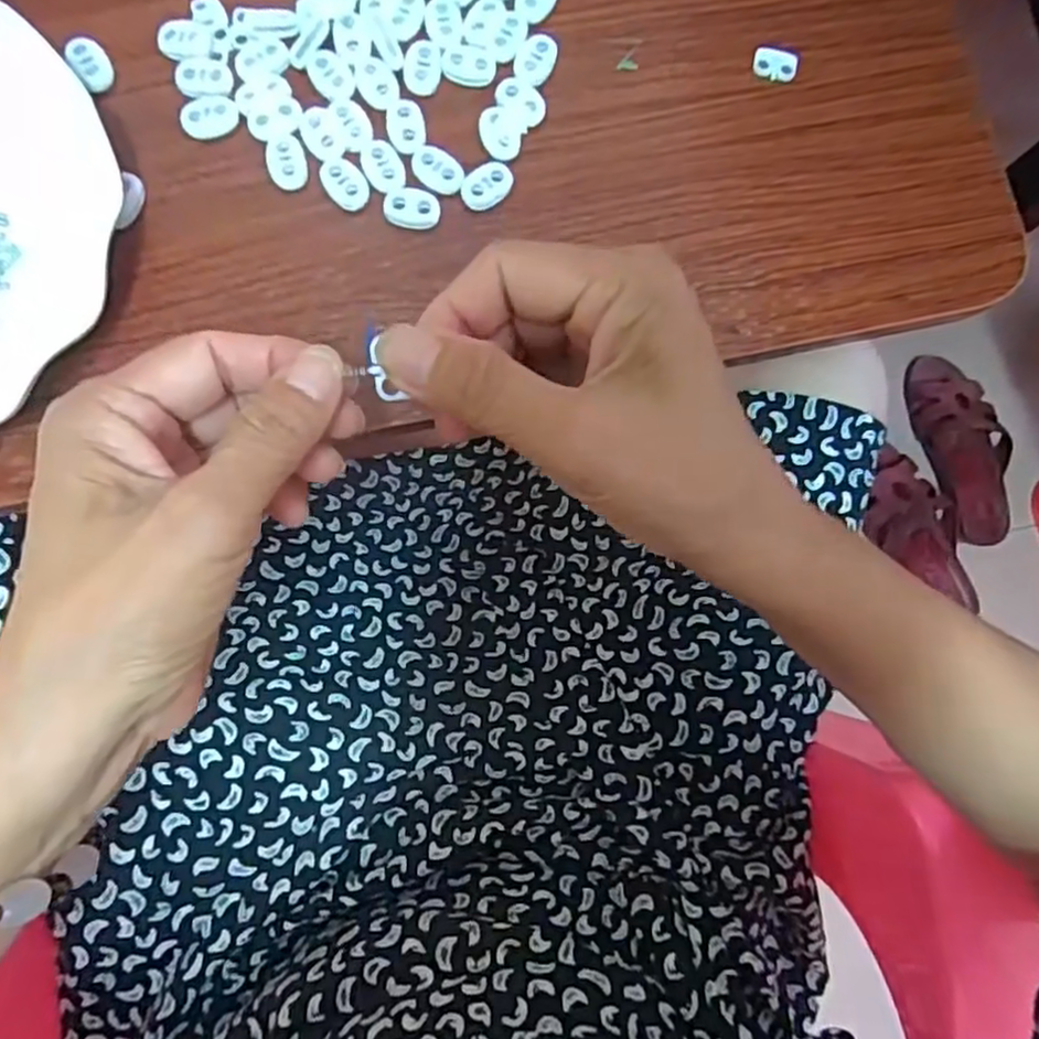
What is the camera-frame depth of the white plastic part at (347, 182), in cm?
30.6
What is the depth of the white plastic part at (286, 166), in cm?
30.7
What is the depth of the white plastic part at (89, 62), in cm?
30.6
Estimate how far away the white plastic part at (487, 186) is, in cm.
31.0
